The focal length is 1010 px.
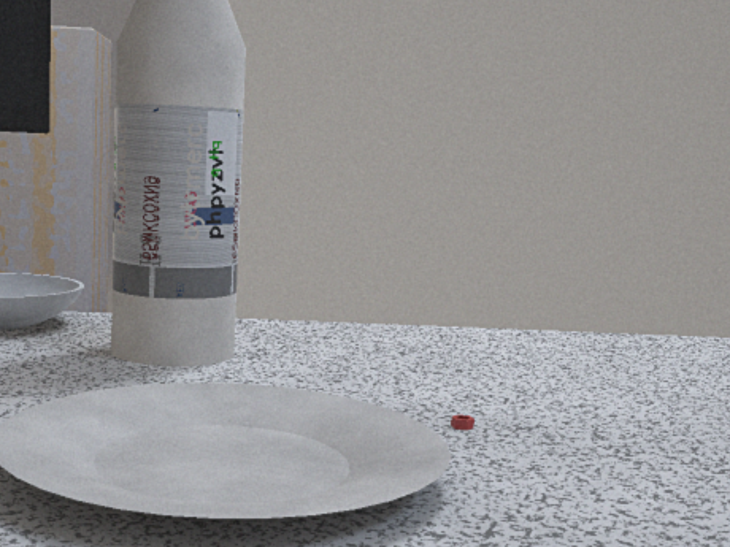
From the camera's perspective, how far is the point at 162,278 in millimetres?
577

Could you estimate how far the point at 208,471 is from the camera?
0.39m

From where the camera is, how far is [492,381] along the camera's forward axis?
23.54 inches

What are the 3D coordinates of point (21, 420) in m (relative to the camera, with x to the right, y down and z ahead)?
(-0.141, 0.061, 0.406)

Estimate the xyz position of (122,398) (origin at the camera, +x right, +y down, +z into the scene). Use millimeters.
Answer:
(-111, 58, 457)

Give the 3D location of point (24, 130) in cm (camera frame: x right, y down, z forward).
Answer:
(-17.6, -7.4, 51.4)

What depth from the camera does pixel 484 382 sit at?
593mm

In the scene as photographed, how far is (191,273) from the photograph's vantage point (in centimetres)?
58.0

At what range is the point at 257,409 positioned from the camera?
1.527 feet

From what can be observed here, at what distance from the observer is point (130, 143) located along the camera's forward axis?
574 mm

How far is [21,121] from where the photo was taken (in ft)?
1.68

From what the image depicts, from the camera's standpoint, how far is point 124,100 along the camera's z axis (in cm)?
57.6
